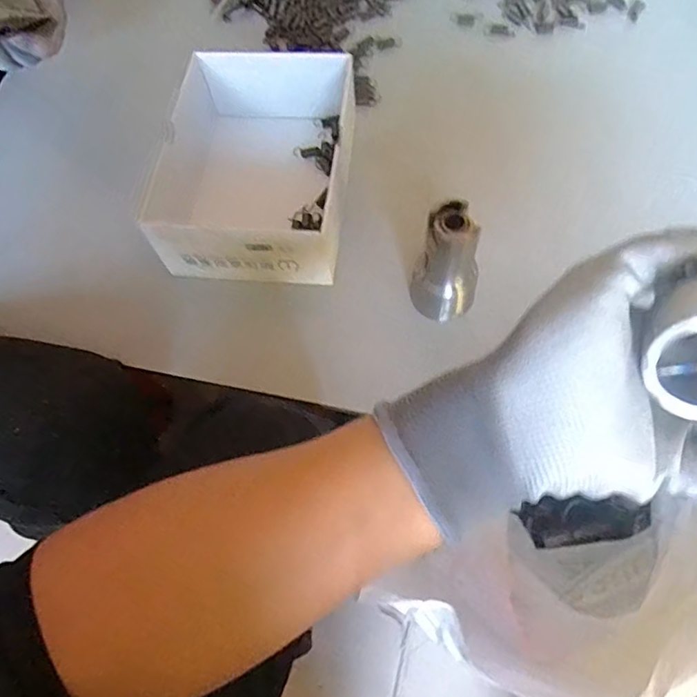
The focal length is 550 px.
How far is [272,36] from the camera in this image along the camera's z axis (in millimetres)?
545

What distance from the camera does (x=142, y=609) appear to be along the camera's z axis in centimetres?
23.0

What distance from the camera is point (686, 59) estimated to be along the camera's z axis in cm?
50.3

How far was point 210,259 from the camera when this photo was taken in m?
0.42

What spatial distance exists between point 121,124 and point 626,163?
1.654 ft

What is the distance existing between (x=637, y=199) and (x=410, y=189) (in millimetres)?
190

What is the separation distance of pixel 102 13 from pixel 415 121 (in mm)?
351

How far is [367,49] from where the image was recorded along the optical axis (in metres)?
0.53

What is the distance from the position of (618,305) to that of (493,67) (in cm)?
39.5

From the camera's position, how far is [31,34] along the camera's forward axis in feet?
1.33

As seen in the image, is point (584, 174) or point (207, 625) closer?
point (207, 625)

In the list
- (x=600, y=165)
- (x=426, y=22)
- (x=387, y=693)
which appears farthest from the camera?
(x=387, y=693)

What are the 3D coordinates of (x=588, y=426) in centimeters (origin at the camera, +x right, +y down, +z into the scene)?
(9.3, 3.0, 21.1)

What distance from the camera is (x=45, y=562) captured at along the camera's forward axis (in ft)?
0.77

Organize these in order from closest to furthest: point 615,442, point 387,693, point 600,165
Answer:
point 615,442 < point 600,165 < point 387,693

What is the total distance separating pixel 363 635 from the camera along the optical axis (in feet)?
2.36

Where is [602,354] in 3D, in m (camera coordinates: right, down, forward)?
(0.098, 0.002, 0.212)

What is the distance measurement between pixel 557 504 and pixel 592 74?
49.0cm

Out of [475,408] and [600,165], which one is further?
[600,165]

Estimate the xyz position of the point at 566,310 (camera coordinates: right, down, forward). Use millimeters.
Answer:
(85, -15, 214)

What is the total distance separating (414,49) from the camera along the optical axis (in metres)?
0.53

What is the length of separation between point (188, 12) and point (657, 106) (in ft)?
1.55

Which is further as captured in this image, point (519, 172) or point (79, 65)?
point (79, 65)
